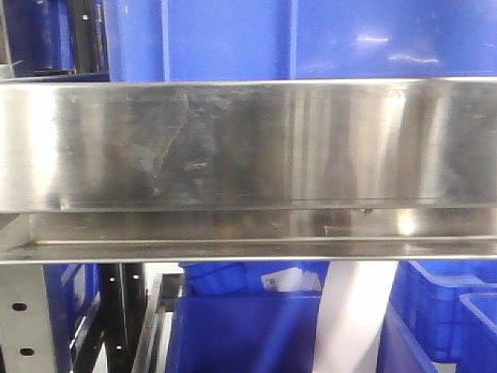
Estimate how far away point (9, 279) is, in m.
0.464
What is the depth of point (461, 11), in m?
0.279
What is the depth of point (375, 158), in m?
0.283
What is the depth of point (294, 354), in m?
0.920
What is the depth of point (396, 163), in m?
0.283
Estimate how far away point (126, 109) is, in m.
0.277
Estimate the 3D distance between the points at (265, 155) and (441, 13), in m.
0.120
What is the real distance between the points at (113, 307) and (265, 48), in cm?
106.9
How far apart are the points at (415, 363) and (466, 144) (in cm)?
52.4
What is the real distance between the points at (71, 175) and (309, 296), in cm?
69.7
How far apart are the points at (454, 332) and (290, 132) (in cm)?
85.2
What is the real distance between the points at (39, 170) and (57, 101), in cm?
3.8
